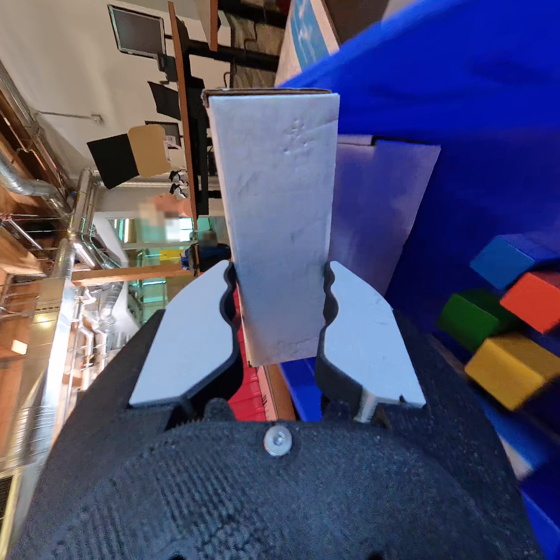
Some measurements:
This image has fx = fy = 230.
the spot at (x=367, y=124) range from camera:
0.16 m.
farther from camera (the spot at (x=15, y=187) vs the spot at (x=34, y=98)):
The spot at (x=34, y=98).
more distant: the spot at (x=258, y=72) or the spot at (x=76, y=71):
The spot at (x=76, y=71).
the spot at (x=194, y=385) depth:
0.06 m.
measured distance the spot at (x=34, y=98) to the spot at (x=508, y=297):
5.46 m.
